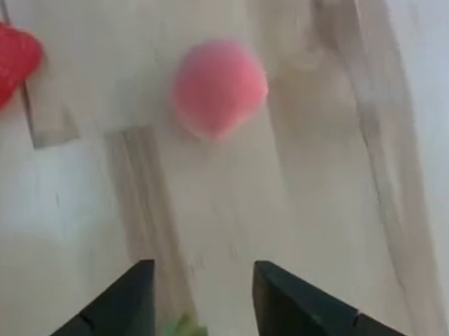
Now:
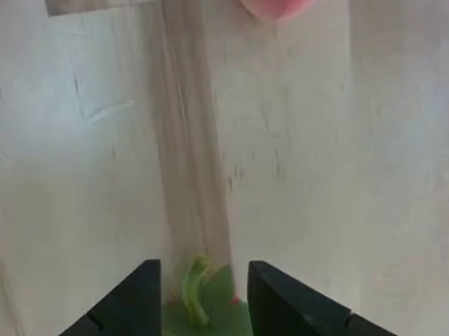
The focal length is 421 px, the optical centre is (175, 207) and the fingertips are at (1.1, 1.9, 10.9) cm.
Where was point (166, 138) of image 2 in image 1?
[134, 235]
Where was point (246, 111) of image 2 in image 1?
[199, 208]
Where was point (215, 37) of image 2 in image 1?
[168, 155]
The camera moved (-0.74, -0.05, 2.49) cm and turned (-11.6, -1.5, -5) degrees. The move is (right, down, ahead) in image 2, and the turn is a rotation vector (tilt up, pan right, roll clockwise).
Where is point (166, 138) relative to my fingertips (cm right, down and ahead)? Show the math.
Match in image 1: (134, 235)
Lens distortion: small
With the camera's turn undone = (134, 235) rotated by (11.6, 1.5, 5) degrees = (146, 146)
Parallax in x = 146 − 166 = -20 px
Pixels from centre = 146 − 175 = -29 px
Depth = (focal length × move right − pixels from centre × move ahead) / parallax = (421 × (-0.74) − (-29) × 2.49) / (-20) = (-311.54 − (-72.21)) / (-20) = -239.33 / (-20) = 12.0 cm
Right of the camera = (x − centre x) × depth / focal length = (166 − 175) × 12.0 / 421 = -0.3 cm
Down from the camera = (y − centre y) × depth / focal length = (138 − 207) × 12.0 / 421 = -2.0 cm
From the fingertips = (right, down, depth) − fingertips = (-0.3, -2.0, 12.0) − (1.1, 1.9, 10.9) = (-1.4, -3.9, 1.1) cm
Between the fingers? no
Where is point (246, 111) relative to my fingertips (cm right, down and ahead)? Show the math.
Match in image 1: (199, 208)
Lens distortion: small
With the camera's turn undone = (199, 208) rotated by (11.6, 1.5, 5) degrees = (214, 124)
Parallax in x = 214 − 246 = -32 px
Pixels from centre = 214 − 175 = 39 px
Depth = (focal length × move right − pixels from centre × move ahead) / parallax = (421 × (-0.74) − 39 × 2.49) / (-32) = (-311.54 − 97.11) / (-32) = -408.65 / (-32) = 12.8 cm
Right of the camera = (x − centre x) × depth / focal length = (246 − 175) × 12.8 / 421 = 2.2 cm
Down from the camera = (y − centre y) × depth / focal length = (111 − 207) × 12.8 / 421 = -2.9 cm
From the fingertips = (right, down, depth) − fingertips = (2.2, -2.9, 12.8) − (1.1, 1.9, 10.9) = (1.1, -4.8, 1.9) cm
Between the fingers? no
